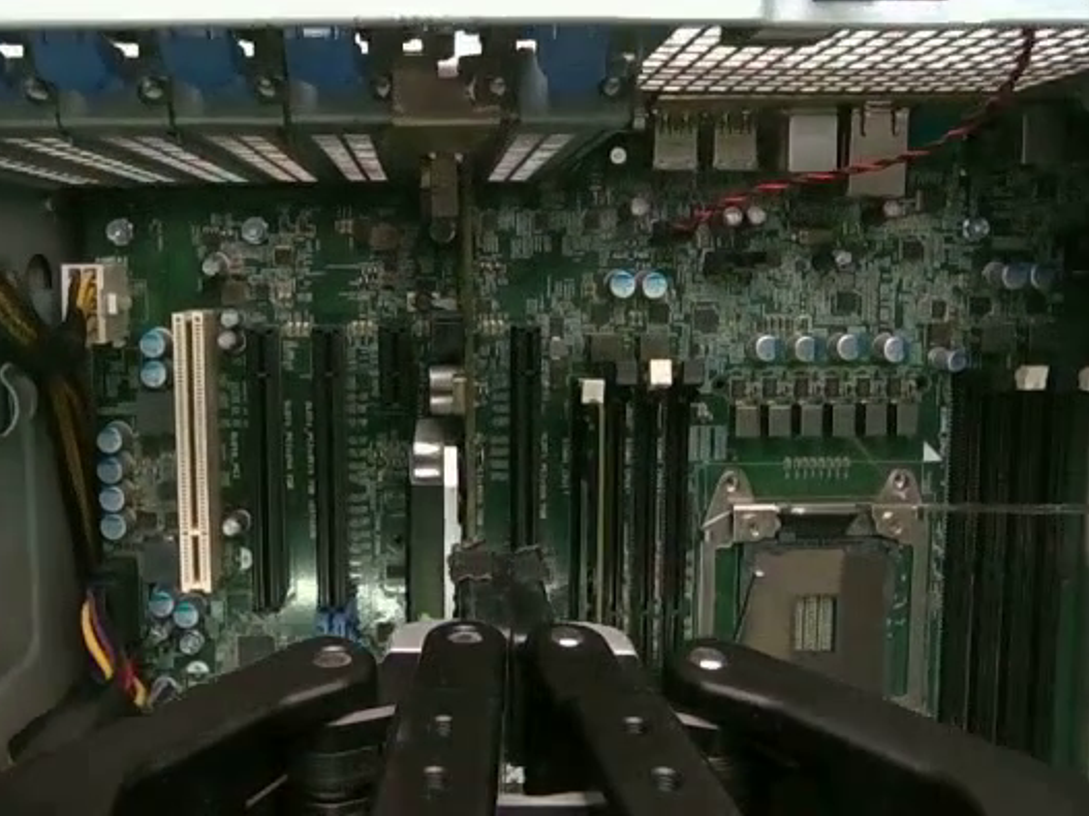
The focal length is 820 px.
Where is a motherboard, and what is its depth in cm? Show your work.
Position in the image: (722, 408)
Endpoints: (98, 393), (1062, 440)
Apparent size = sqrt((1062 - 98)**2 + (440 - 393)**2) = 965 px
Real size ~ 31.1 cm
Distance from the camera = focal length * real size / apparent size = 820 * 31.1 / 965 = 26.4 cm
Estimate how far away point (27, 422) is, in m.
0.229
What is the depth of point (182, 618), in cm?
25.5
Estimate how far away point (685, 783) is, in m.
0.074
